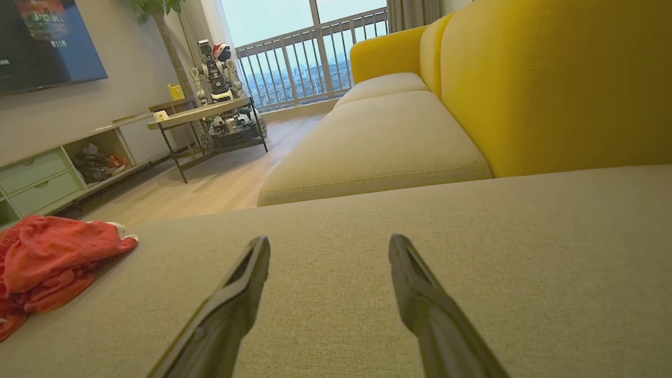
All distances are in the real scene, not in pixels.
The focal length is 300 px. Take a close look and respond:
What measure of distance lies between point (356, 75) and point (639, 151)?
262.6cm

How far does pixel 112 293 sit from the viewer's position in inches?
14.52

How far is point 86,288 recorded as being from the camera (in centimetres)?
39.7

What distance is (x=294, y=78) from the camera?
13.613 ft

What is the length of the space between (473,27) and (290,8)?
362.1 cm

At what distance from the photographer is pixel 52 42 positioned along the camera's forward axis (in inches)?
86.43

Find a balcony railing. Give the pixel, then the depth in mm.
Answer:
[312, 61], 4023 mm

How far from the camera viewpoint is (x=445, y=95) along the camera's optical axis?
137.2 cm

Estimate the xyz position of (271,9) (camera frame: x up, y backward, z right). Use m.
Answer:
(2.249, -3.923, -0.813)

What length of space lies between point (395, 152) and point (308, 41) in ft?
12.137

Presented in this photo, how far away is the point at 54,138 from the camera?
85.66 inches

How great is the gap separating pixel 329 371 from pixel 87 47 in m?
3.339

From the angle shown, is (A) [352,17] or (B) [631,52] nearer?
(B) [631,52]

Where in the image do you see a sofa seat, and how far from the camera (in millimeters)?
(372, 146), 794 millimeters

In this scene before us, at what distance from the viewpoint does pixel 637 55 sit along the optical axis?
47.5 centimetres

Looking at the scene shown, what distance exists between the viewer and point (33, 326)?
1.114ft

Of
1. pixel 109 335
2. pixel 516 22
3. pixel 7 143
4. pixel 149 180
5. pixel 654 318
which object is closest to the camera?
pixel 654 318

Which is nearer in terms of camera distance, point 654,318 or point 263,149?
point 654,318

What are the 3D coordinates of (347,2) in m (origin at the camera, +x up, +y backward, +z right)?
(2.184, -3.719, 0.134)
